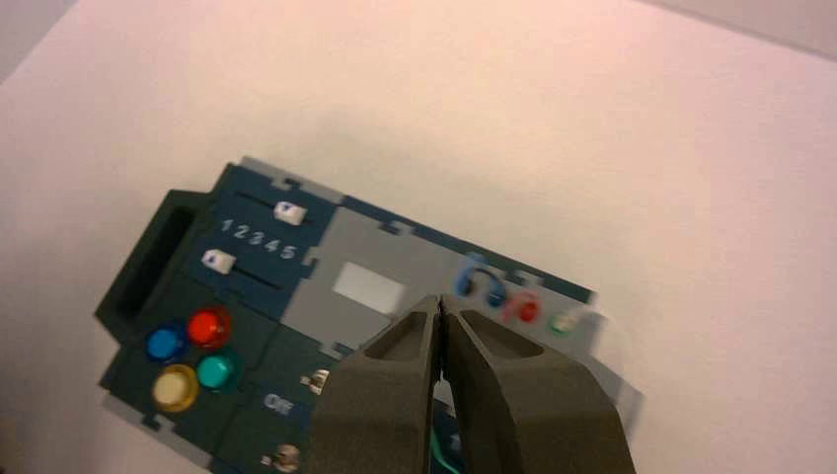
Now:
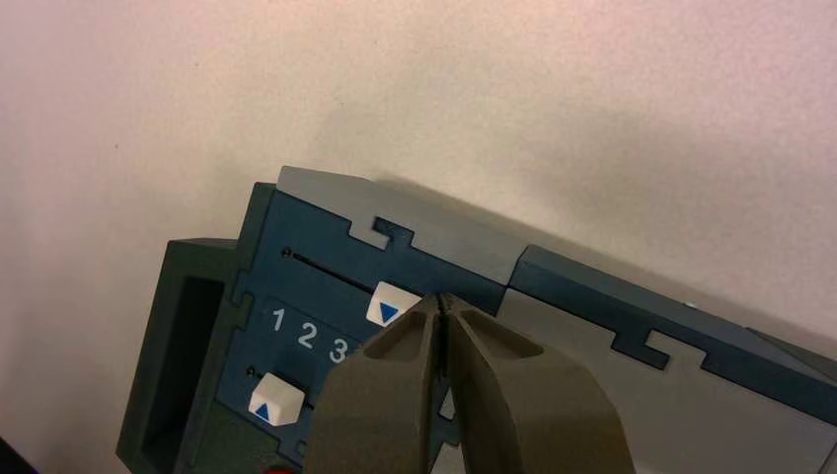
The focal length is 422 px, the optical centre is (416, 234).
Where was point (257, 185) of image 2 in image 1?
[228, 164]
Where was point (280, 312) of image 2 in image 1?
[229, 221]
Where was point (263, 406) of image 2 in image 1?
[211, 257]
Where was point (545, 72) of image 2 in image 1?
[381, 146]
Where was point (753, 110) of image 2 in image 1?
[469, 168]
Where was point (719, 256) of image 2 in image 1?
[456, 232]
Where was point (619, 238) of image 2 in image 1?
hidden
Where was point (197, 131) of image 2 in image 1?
[180, 163]
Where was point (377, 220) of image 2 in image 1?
[286, 179]
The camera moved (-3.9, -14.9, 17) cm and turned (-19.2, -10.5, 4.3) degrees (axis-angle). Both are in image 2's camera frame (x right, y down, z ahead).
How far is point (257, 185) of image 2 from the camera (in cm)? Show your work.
Match in image 1: (228, 164)
Lens distortion: small
Without the rotation = (228, 164) rotated by (19.2, 10.5, -4.3) degrees = (289, 27)
Disparity in y = 27 - 185 = -158 px
Pixels from centre = 27 - 234 = -207 px
Depth = (focal length * move down - pixels from centre * move ahead) / disparity = (422 * (-14.9) - (-207) * 17) / (-158) = (-6287.8 - (-3519)) / (-158) = -2768.8 / (-158) = 17.5 cm
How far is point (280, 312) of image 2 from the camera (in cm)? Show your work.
Match in image 1: (229, 221)
Lens distortion: small
Without the rotation = (229, 221) rotated by (19.2, 10.5, -4.3) degrees = (302, 89)
Disparity in y = 89 - 312 = -223 px
Pixels from centre = 89 - 234 = -145 px
Depth = (focal length * move down - pixels from centre * move ahead) / disparity = (422 * (-14.9) - (-145) * 17) / (-223) = (-6287.8 - (-2465)) / (-223) = -3822.8 / (-223) = 17.1 cm
